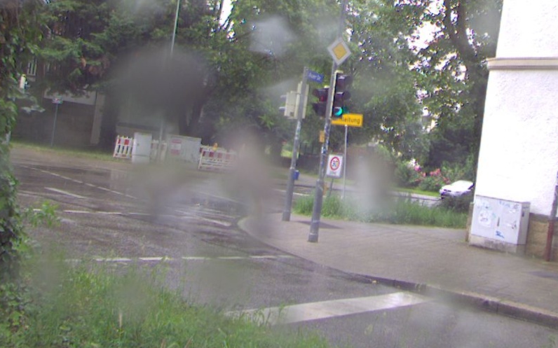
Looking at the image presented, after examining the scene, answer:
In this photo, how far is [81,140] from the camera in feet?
162

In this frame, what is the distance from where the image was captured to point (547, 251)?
13.2 m

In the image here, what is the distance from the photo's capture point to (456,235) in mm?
16689

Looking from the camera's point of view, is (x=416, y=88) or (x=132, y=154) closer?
(x=416, y=88)

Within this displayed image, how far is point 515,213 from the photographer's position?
13520 mm

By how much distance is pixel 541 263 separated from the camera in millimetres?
13130

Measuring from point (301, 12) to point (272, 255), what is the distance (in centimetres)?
2610

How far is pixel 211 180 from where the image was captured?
34781mm

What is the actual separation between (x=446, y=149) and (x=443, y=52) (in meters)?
42.9

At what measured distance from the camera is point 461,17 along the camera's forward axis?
25.4 meters

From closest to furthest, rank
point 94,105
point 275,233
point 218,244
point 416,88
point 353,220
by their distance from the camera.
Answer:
point 218,244
point 275,233
point 353,220
point 416,88
point 94,105

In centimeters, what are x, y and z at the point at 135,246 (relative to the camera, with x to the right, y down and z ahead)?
(-196, 96, 977)

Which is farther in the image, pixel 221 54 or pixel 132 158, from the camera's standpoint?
pixel 221 54

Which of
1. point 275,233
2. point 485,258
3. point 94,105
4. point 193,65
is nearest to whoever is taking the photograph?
point 485,258

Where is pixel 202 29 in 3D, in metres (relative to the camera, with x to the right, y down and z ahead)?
(-3.82, -7.12, 35.27)

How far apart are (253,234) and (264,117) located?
120 feet

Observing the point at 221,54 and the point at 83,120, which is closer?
the point at 221,54

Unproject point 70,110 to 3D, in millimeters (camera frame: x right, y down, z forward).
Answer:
(-14393, -4226, 48981)

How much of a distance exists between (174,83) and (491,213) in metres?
25.9

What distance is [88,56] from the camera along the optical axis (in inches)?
1286

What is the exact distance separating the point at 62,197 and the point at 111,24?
20.0 metres

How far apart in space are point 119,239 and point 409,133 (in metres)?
57.0

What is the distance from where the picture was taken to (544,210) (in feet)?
44.2
